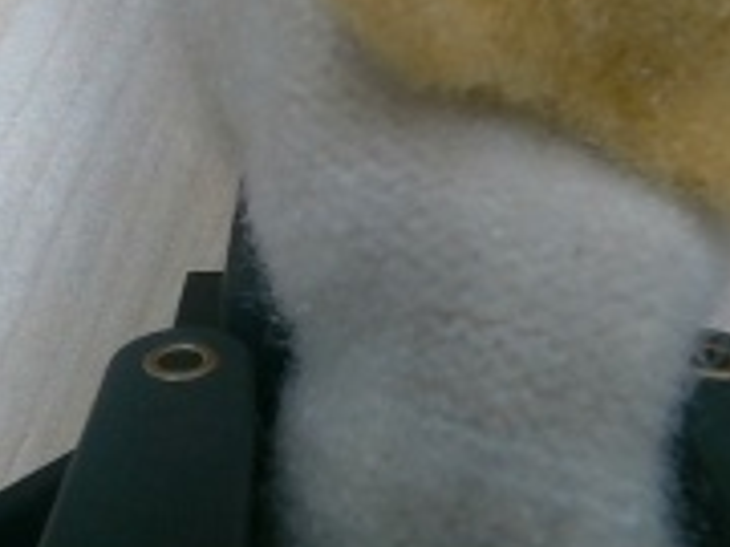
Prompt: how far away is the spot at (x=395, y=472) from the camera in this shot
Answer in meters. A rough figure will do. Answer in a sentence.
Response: Seen from the camera, the spot at (x=395, y=472) lies at a depth of 0.07 meters.

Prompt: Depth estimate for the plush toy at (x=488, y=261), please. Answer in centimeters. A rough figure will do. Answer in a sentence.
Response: The range from the camera to the plush toy at (x=488, y=261) is 7 centimeters.

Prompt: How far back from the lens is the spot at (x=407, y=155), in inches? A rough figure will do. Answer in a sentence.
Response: Measured from the camera, the spot at (x=407, y=155) is 3 inches away.

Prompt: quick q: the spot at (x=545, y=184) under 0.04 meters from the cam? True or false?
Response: False.

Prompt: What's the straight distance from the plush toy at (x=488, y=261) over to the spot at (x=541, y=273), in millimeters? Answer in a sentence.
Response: Taking depth into account, the plush toy at (x=488, y=261) and the spot at (x=541, y=273) are 4 millimeters apart.

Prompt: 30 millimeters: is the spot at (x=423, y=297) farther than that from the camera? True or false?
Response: True.

